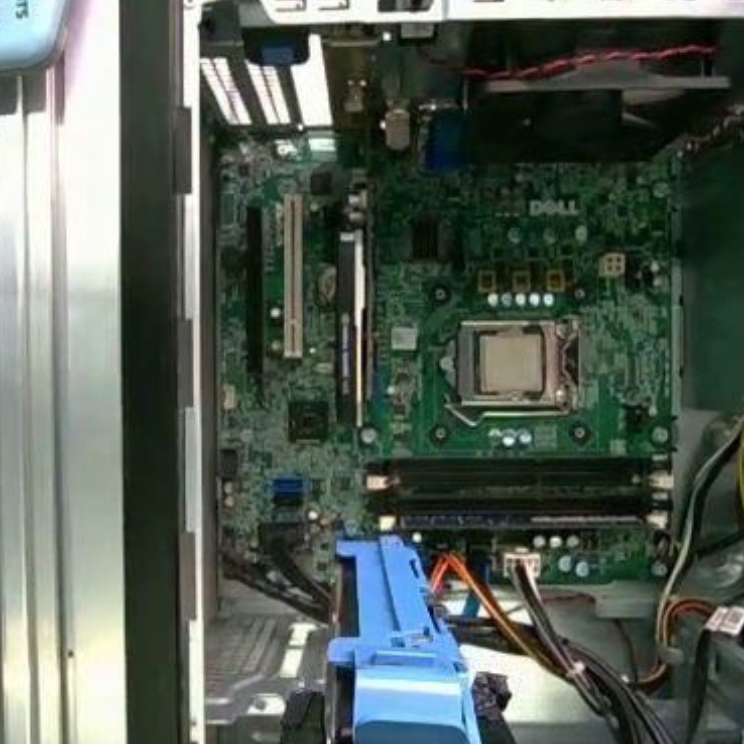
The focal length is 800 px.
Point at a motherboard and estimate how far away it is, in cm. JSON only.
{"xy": [446, 335], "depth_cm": 42.9}
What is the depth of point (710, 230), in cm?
40.0
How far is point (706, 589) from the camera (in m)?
0.434
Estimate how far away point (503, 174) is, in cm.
43.0
